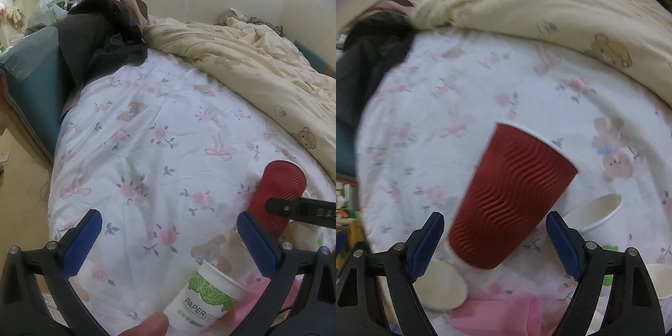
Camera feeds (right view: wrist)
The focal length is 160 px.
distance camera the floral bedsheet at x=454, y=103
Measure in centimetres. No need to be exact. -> 22
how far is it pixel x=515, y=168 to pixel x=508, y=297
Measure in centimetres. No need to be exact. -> 16
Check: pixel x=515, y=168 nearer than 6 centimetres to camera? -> Nope.
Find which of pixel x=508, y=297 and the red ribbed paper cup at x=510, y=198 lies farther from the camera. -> pixel x=508, y=297
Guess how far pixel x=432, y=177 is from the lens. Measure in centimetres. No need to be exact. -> 20
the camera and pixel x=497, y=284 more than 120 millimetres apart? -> Yep.
